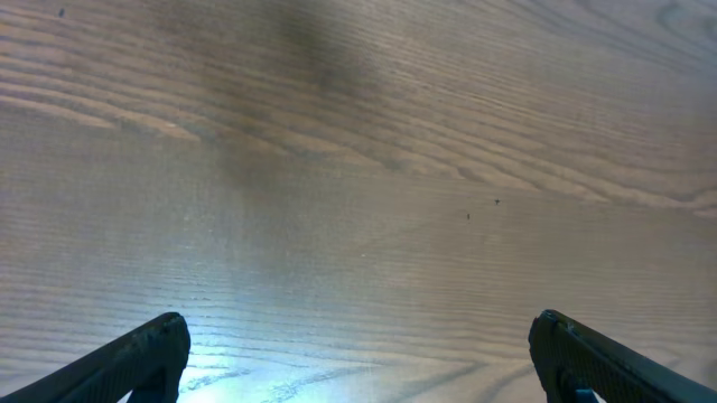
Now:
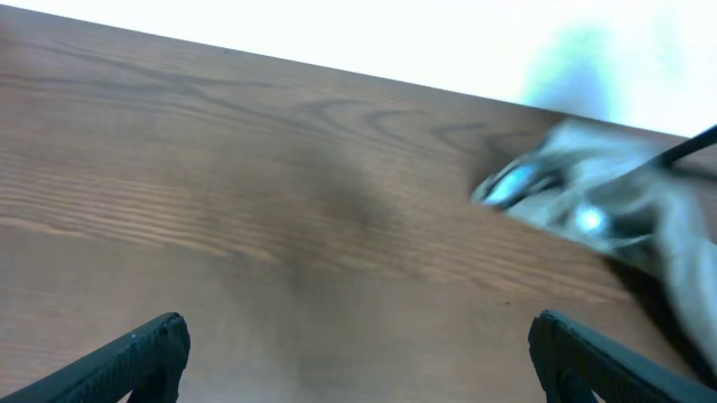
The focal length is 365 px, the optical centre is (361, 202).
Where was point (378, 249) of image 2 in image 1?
[341, 124]
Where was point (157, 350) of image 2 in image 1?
on the gripper
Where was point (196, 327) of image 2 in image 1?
[77, 233]
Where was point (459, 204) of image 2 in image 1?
[457, 65]
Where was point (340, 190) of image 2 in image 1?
[288, 31]
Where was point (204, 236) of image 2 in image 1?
[71, 95]
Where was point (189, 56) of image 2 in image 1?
out of view
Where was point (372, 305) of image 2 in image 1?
[330, 201]
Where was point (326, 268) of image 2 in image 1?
[268, 149]
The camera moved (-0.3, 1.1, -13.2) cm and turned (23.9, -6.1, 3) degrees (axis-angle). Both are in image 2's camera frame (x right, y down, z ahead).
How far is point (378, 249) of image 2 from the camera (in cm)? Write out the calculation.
Same point in image 1: (341, 124)
Lens distortion: small
Corrected for the turn = (341, 124) rotated by (-23.9, 6.1, -3) degrees = (380, 279)
Disparity in y = 279 − 249 = 30 px
Pixels from centre = 279 − 202 = 77 px
Depth = (focal length × move down − pixels from centre × move ahead) / disparity = (365 × 1.1 − 77 × (-13.2)) / 30 = (401.5 − (-1016.4)) / 30 = 1417.9 / 30 = 47.3 cm
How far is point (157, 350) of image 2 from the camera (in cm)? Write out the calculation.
Same point in image 1: it moves with the camera, so can't triangulate
Estimated depth ≈ 8.2 cm
